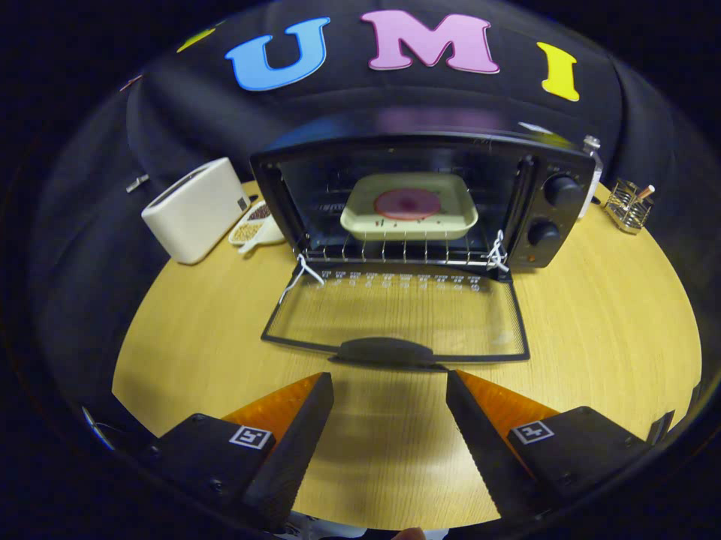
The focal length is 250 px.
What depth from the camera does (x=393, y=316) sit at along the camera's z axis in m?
0.26

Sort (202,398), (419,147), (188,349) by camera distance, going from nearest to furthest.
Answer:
(419,147), (202,398), (188,349)

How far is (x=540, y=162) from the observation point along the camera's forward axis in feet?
0.48

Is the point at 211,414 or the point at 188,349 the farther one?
the point at 188,349

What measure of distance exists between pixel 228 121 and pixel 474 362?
956mm

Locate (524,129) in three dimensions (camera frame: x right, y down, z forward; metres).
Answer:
(0.166, -0.176, 0.174)

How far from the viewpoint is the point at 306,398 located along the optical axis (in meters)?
0.11

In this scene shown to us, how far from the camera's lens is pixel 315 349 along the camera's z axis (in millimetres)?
240

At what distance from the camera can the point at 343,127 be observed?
21.2cm

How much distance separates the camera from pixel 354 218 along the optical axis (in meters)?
0.28

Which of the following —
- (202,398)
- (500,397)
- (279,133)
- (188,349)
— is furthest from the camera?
(279,133)

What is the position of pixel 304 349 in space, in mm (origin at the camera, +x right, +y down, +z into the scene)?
(-61, 95, 245)

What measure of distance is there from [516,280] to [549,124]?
2.252ft

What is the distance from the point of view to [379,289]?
0.28 meters

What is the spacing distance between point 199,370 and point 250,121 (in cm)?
79.3

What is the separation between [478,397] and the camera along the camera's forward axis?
0.323 ft

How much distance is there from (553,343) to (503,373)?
75mm

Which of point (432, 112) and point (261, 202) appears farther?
point (261, 202)

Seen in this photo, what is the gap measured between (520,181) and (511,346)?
0.602ft

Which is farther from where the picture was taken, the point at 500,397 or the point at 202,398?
the point at 202,398

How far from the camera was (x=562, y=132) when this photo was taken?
0.45m

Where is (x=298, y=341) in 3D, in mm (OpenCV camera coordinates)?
(-69, 88, 251)

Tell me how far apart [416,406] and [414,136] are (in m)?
0.27
